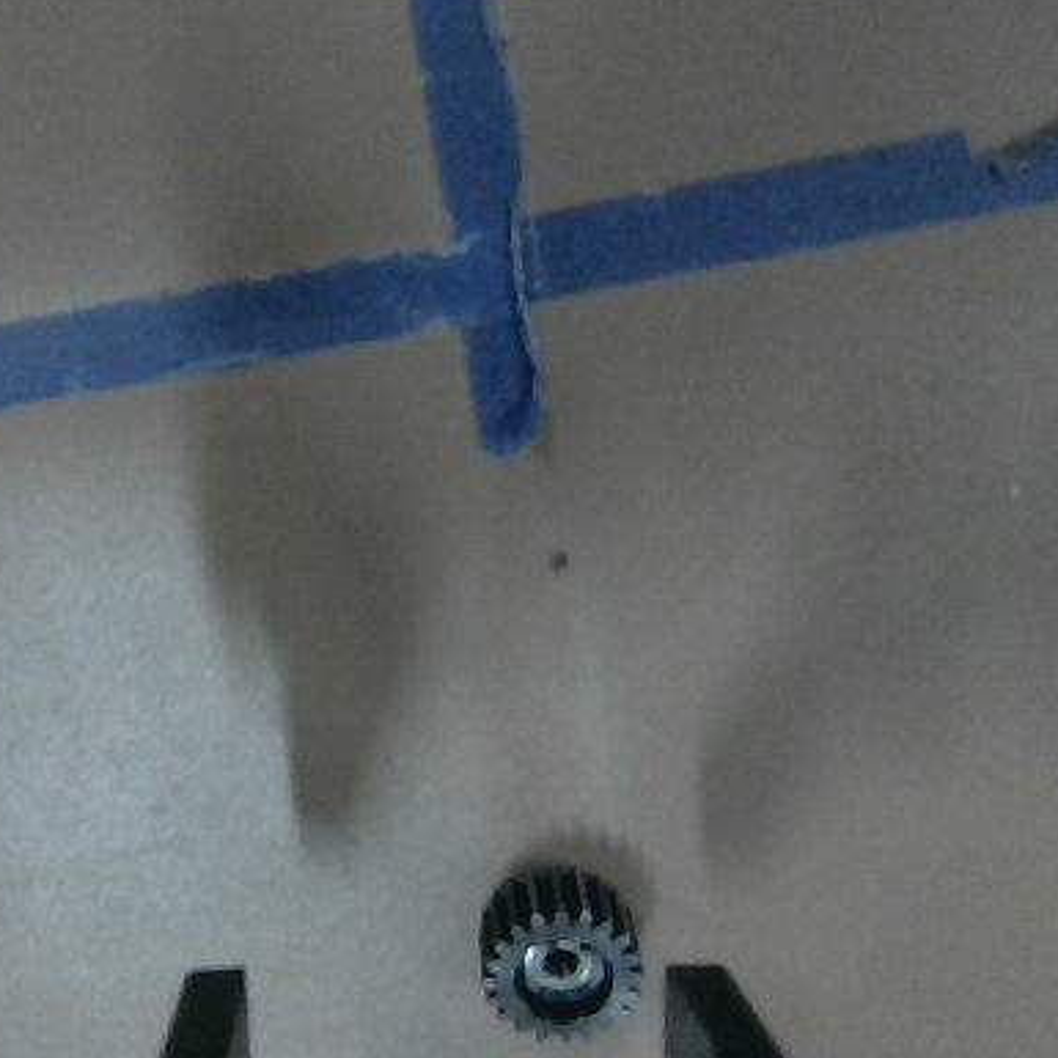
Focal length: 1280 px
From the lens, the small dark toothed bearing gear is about 17.3cm away.
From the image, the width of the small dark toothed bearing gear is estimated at 2.1cm.
